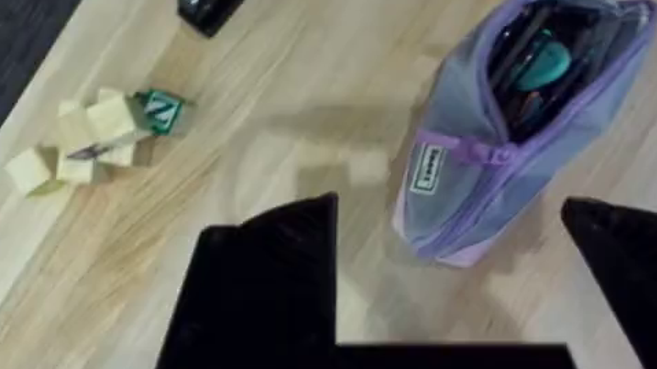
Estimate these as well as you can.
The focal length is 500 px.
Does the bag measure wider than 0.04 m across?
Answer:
Yes
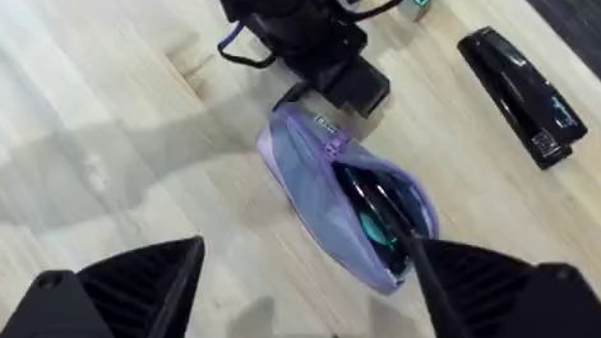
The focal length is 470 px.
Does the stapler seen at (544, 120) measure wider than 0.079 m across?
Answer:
No
